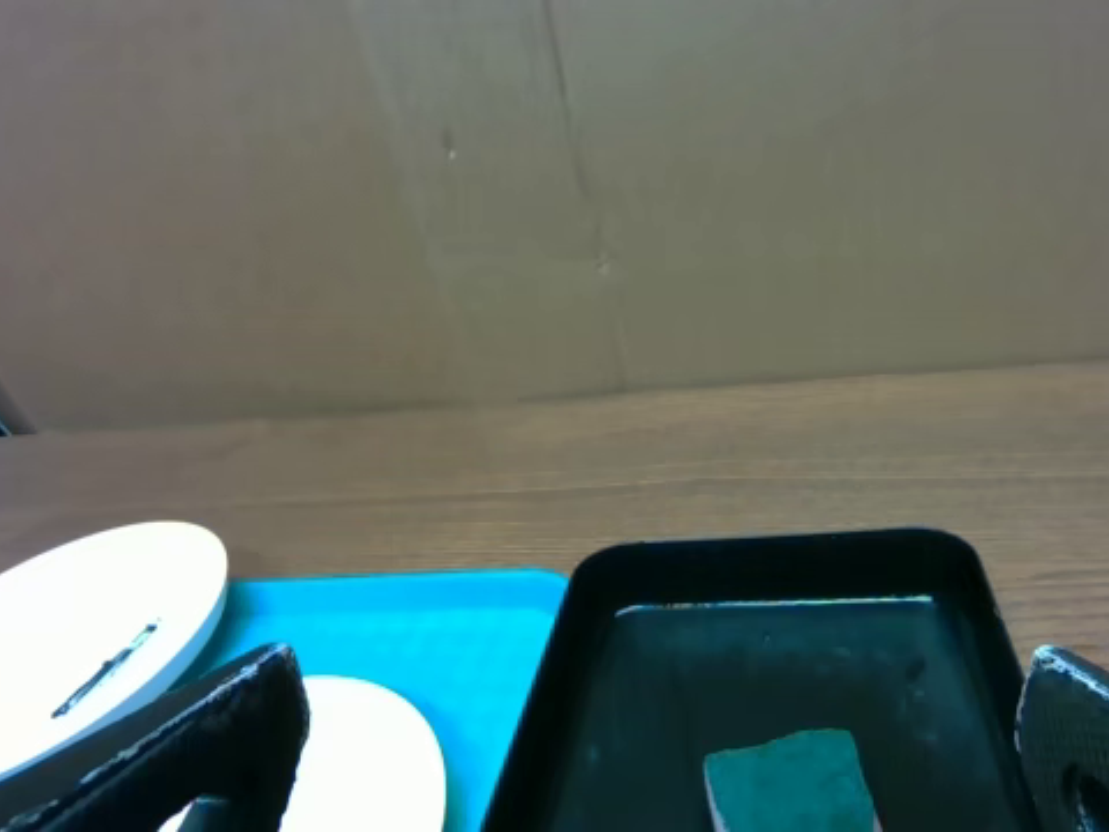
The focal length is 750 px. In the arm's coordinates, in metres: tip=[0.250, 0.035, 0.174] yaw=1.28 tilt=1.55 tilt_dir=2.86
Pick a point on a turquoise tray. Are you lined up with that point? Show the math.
Turquoise tray: at (437, 636)
Where the gripper would land if it went straight down: below the image
Gap right in the image ≈ -0.147 m
Gap up in the image ≈ 0.230 m
Image right, in the arm's axes = (cos(yaw), sin(yaw)) = (cos(1.28), sin(1.28)) = (0.287, 0.958)
Image up, in the arm's axes = (-sin(yaw), cos(yaw)) = (-0.958, 0.287)
Move = gap right × image right + gap up × image up = -0.147 × (0.287, 0.958) + 0.230 × (-0.958, 0.287) = (-0.263, -0.075) m
New position = tip + move = (0.250, 0.035) + (-0.263, -0.075) = (-0.013, -0.040) m
Distance to move = √((-0.263)² + (-0.075)²) = 0.273 m
Lined up (within 0.02 m)? 0.273 ≥ 0.02, so no
